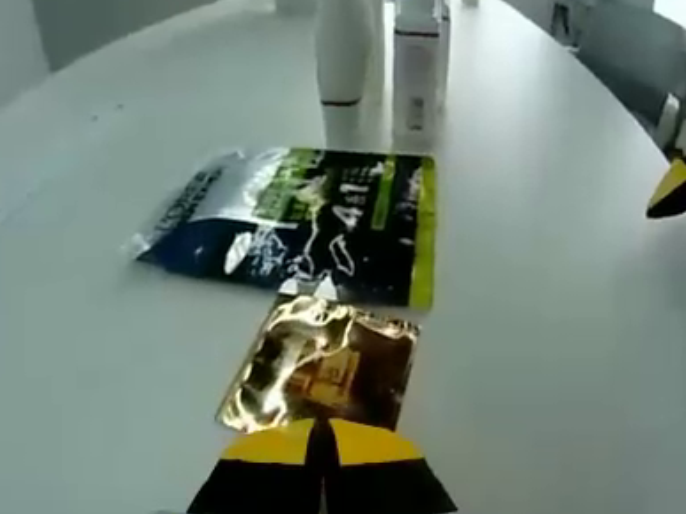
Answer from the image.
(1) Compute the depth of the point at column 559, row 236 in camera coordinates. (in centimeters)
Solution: 18.6 cm
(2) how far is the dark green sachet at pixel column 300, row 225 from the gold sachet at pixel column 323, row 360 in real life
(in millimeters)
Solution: 75 mm
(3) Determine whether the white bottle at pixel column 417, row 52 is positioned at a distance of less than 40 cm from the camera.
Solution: yep
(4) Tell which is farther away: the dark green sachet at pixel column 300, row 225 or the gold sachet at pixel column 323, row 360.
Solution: the dark green sachet
